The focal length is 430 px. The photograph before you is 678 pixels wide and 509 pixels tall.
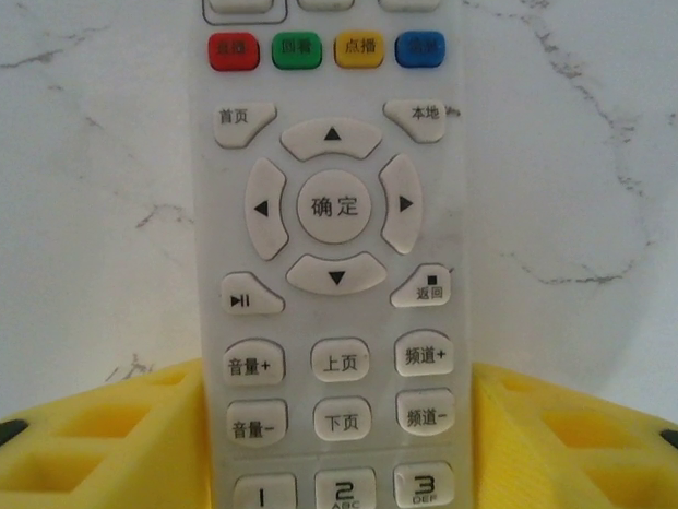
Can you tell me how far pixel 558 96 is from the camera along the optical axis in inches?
3.62

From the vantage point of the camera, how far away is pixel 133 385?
7.7 centimetres

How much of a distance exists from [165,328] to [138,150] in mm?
39

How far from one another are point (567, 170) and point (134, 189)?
0.308 feet

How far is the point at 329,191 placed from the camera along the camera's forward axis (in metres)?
0.072

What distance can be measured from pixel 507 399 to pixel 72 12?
113mm

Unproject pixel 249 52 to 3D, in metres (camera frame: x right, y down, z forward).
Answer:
(-0.015, -0.033, 0.070)

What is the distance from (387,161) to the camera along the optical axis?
0.073m

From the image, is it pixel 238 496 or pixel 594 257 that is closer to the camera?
pixel 238 496

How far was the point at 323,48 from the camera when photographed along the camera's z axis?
0.072 m

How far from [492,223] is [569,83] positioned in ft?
0.113

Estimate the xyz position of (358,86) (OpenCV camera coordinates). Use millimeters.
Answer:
(3, -28, 72)

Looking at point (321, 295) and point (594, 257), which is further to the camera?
point (594, 257)

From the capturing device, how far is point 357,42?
2.80 inches

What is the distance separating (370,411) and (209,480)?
36mm

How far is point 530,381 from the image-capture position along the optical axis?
0.080 metres

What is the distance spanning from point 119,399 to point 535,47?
0.351 ft

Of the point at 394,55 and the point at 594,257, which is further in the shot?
the point at 594,257

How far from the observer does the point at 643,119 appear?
9.3 cm

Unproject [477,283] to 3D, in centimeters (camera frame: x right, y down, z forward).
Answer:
(3.1, 0.6, 9.5)

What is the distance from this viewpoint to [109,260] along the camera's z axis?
92 mm
